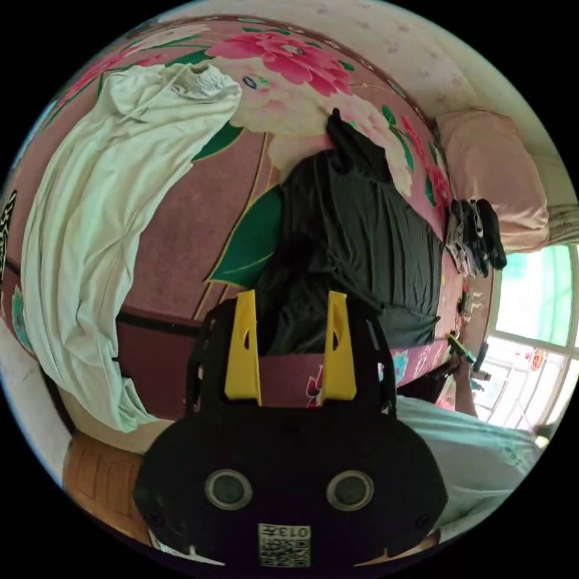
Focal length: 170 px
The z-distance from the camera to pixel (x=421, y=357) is 50.1 cm.
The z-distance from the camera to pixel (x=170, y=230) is 16.0 cm.
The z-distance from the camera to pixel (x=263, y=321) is 21.4 cm.
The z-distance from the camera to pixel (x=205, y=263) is 18.3 cm.
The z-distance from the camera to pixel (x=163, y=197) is 15.0 cm.
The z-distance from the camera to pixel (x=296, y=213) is 22.1 cm.
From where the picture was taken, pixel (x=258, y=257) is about 21.0 cm away.
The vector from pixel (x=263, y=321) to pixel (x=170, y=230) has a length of 16.1 cm.
